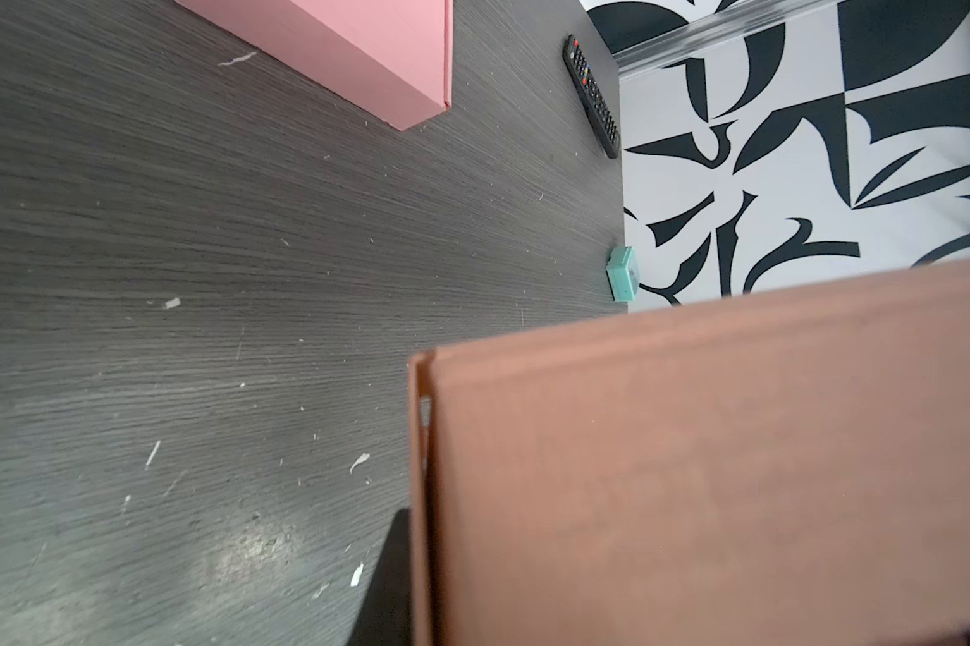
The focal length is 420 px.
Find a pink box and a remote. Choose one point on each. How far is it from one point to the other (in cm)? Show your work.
Pink box: at (341, 0), depth ≈ 20.9 cm
Remote: at (602, 122), depth ≈ 60.3 cm
Offset across the image ≈ 30.2 cm
Depth offset = 60.3 - 20.9 = 39.4 cm
Straight-line distance = √(offset across the image² + depth offset²) = √(30.2² + 39.4²) = 49.6 cm
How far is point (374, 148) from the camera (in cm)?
27.9
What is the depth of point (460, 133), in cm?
35.7
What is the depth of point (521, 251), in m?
0.431
